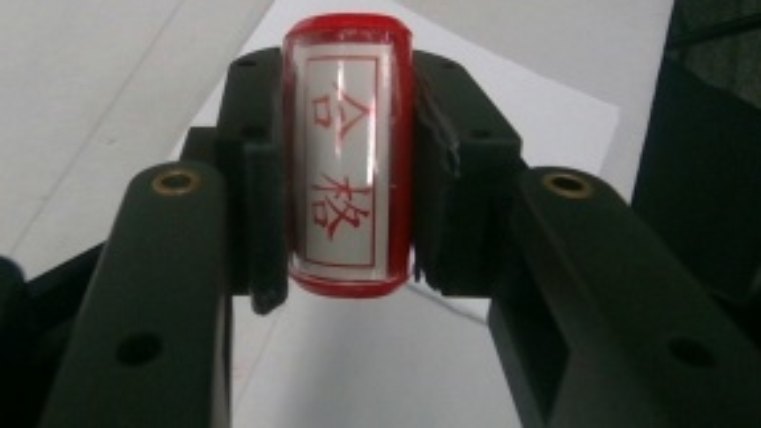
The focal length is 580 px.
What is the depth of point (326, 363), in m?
0.19
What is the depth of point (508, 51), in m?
0.25
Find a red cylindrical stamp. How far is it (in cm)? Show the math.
Pixel: (344, 72)
Edge pixels: (347, 14), (347, 297)
Apparent size = 297 - 14 = 283 px
True size ≈ 4.8 cm
Depth = focal length * true size / apparent size = 580 * 4.8 / 283 = 9.8 cm
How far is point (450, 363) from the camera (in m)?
0.20
